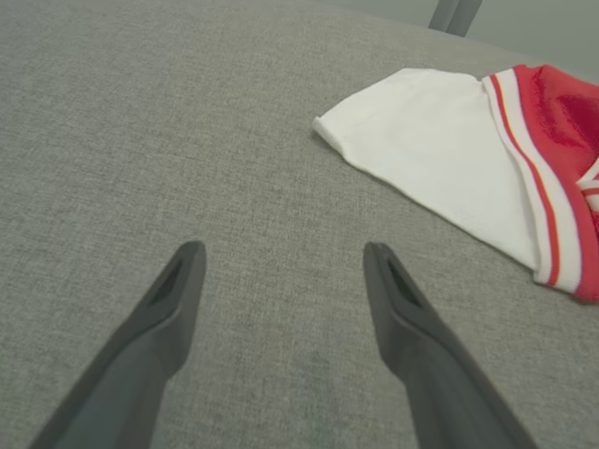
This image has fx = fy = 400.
A string stretched from the spot at pixel (491, 233) to the spot at pixel (317, 168) would measure eight centimetres.
Depth-wise, the spot at pixel (317, 168) exceeds the spot at pixel (281, 247) by three centimetres.
The front-to-back separation from the spot at pixel (162, 108) back to the spot at pixel (296, 3) is fifteen centimetres.
From the camera's viewpoint, the farther of the spot at pixel (238, 393) and the spot at pixel (491, 233) is the spot at pixel (491, 233).
